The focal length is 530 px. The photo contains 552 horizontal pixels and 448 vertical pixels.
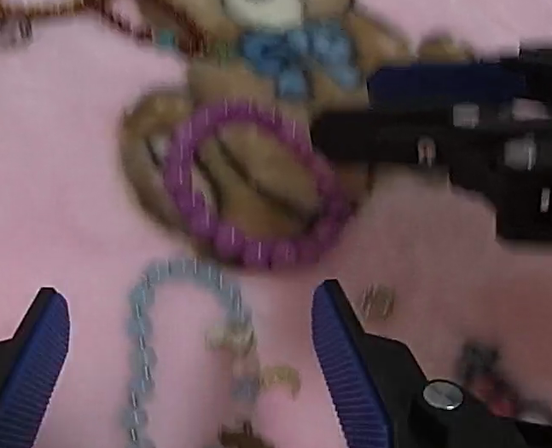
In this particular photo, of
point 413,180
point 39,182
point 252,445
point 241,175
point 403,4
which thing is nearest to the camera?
point 252,445

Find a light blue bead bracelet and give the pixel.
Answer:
(185, 365)

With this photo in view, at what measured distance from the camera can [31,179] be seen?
16.7cm

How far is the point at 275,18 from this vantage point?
0.238 m

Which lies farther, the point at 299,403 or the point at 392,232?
the point at 392,232

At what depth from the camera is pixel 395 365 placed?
0.089 meters

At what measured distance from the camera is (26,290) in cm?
14.7

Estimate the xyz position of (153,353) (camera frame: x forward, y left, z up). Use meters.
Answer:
(0.148, 0.035, -0.039)

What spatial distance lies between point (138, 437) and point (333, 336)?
67mm

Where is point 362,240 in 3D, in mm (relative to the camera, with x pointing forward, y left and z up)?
(189, -31, -6)

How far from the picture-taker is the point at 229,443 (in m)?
0.140

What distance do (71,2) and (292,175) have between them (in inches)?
5.25

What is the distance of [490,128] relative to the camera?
0.123 meters

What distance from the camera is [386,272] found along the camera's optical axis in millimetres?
185

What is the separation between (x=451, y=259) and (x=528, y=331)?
0.143 ft

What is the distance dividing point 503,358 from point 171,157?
0.144 meters

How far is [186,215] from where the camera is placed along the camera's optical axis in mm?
175

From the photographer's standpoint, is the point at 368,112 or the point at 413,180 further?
the point at 413,180
